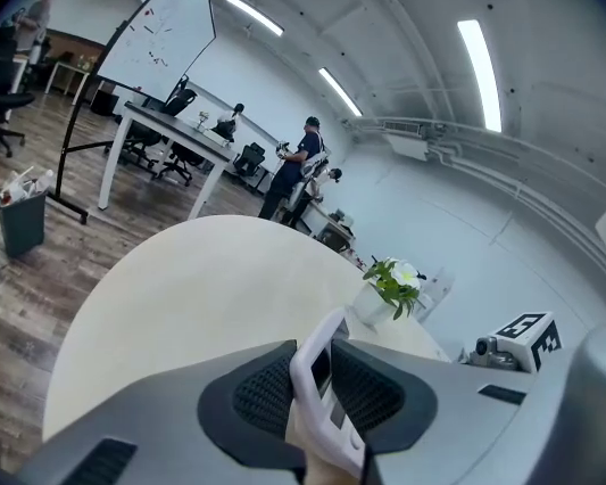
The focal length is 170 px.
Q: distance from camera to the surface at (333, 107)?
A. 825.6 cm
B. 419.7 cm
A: B
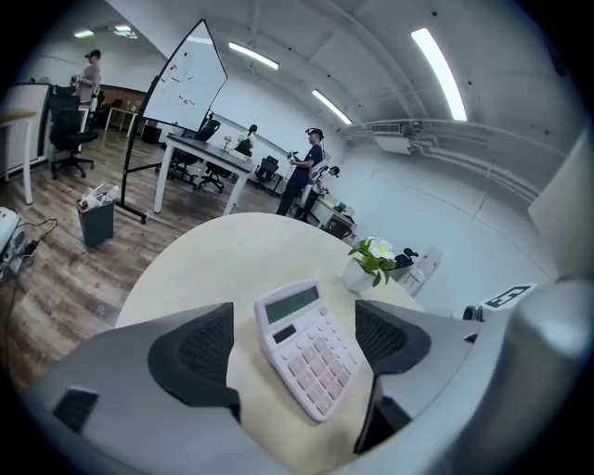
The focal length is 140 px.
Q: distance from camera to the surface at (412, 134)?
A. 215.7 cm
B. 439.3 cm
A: A
